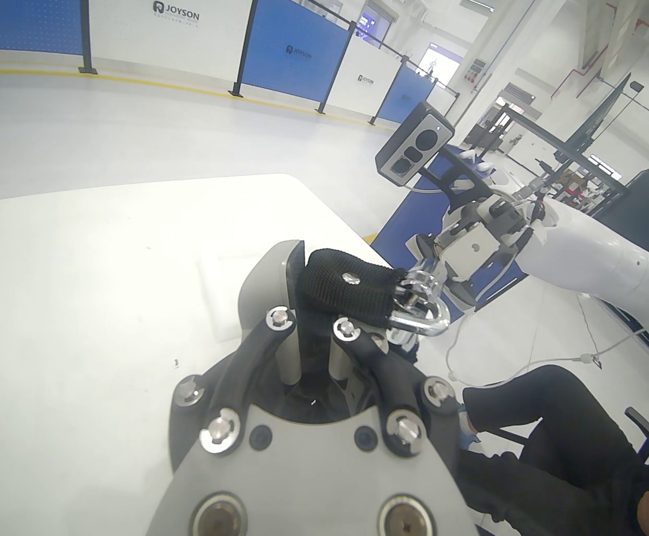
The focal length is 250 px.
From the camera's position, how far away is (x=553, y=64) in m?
4.049

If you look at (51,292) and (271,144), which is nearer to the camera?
(51,292)

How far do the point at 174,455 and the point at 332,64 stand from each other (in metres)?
4.434

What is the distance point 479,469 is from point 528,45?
565.6 cm

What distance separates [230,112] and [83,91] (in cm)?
127.2

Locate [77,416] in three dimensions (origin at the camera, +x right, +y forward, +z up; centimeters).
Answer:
(-25.7, 23.0, -15.5)

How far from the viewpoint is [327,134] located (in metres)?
3.409

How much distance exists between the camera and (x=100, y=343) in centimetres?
28.4

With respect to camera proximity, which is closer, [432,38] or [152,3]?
[152,3]

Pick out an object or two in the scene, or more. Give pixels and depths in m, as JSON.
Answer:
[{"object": "black fabric sleeve", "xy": [345, 292], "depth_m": 0.123}]

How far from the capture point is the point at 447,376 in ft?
4.731

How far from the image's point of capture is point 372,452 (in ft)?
0.197

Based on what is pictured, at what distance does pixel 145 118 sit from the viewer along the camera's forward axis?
185.4 centimetres

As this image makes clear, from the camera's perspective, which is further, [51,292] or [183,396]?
[51,292]

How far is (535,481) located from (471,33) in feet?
21.364

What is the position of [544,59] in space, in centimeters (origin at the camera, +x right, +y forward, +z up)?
(398.2, 407.7, 373.3)

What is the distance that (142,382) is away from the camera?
0.277 m

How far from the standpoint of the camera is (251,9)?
7.849 feet
